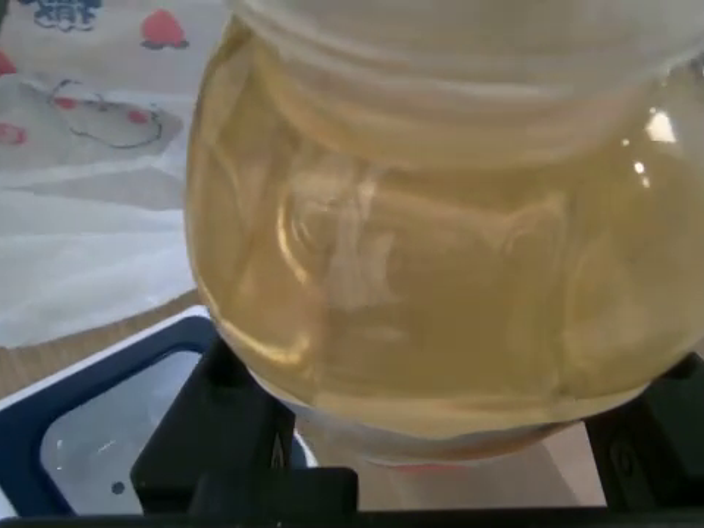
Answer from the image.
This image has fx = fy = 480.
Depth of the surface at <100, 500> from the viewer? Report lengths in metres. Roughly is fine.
0.17 metres
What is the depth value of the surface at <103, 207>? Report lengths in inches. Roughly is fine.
12 inches
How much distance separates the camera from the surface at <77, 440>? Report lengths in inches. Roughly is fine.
7 inches
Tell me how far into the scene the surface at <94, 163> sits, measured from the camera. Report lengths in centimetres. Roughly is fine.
32 centimetres
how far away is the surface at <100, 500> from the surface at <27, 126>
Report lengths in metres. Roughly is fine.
0.23 metres
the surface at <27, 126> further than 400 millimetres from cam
No
